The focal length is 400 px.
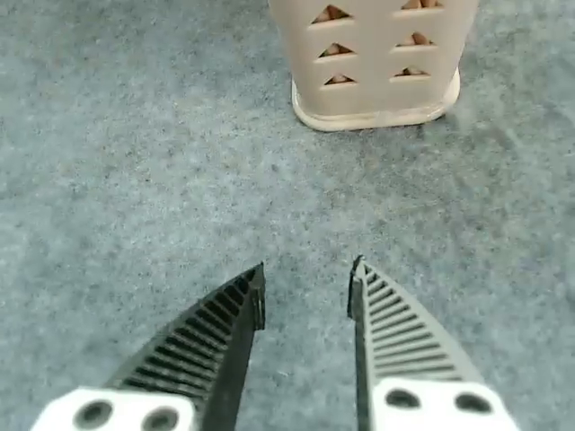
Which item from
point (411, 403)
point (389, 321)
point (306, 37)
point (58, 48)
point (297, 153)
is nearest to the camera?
point (411, 403)

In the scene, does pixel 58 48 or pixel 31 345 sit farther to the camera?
pixel 58 48

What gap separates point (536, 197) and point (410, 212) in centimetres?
4.5

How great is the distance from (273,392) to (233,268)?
49 millimetres

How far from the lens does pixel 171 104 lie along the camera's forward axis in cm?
20.0

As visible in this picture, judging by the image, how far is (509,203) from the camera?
0.498 ft

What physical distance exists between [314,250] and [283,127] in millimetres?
59

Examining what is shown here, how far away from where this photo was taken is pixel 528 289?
141mm

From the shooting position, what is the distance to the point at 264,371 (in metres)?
0.149

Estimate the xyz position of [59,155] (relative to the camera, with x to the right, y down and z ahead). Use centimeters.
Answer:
(-11.3, -3.0, 20.4)

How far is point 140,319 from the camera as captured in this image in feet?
0.544

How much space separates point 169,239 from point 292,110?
7.9 cm

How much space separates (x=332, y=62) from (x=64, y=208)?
0.459 ft

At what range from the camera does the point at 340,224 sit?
0.162 m

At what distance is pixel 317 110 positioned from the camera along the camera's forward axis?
17.3cm

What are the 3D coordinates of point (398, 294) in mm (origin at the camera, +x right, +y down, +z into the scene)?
(30, 21, 109)

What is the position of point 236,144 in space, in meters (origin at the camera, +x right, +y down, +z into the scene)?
(-0.023, -0.032, 0.184)

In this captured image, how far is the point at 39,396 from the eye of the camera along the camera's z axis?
163 mm

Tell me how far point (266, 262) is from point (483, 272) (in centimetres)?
8.0

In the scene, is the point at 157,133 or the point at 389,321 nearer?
the point at 389,321

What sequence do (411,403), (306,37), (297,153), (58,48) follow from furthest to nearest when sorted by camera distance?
1. (58,48)
2. (297,153)
3. (306,37)
4. (411,403)

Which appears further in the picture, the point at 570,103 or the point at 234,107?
the point at 234,107

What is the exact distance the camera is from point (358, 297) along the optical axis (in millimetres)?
114
